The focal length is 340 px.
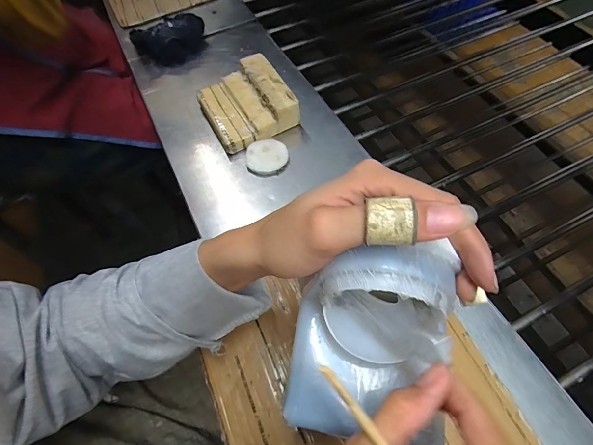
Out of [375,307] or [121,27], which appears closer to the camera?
[375,307]

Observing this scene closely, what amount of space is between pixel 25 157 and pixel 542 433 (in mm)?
676

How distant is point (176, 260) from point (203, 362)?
147 mm

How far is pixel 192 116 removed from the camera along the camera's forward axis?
1.593 ft

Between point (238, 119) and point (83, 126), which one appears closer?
point (238, 119)

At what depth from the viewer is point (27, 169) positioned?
0.490 m

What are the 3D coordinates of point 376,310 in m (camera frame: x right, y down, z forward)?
(0.046, 0.050, 0.193)

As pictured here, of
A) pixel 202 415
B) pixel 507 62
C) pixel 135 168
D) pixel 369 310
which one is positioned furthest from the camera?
pixel 507 62

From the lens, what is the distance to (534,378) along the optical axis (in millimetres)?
301

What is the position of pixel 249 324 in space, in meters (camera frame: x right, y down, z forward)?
(-0.047, 0.101, 0.334)

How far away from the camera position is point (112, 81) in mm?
537

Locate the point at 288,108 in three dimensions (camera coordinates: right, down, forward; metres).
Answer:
(-0.010, -0.150, 0.440)

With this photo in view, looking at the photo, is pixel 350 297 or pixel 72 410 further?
pixel 72 410

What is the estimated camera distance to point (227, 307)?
0.251 m

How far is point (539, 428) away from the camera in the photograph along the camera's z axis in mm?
282

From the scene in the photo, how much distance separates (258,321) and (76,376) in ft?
0.502

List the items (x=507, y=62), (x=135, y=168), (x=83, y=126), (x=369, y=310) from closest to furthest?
(x=369, y=310) → (x=83, y=126) → (x=135, y=168) → (x=507, y=62)

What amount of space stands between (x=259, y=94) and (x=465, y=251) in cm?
36.6

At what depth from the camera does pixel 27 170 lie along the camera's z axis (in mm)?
491

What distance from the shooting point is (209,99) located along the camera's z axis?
474 millimetres

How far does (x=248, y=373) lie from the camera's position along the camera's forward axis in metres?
0.311

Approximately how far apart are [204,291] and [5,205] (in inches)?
21.33

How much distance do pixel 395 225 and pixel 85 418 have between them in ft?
1.306
